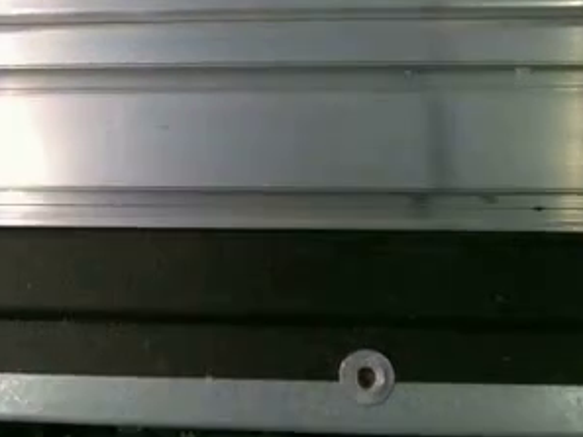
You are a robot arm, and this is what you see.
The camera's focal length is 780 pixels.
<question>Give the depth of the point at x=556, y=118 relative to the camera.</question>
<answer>About 26.1 cm.</answer>
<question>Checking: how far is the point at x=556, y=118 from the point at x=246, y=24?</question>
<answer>About 10.5 cm.</answer>
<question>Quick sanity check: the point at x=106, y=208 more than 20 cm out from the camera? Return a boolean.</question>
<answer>True</answer>
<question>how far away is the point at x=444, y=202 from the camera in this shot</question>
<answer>About 26.1 cm.</answer>
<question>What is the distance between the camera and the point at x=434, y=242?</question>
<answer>About 7.2 cm.</answer>
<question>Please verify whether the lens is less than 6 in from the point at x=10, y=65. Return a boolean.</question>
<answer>False</answer>
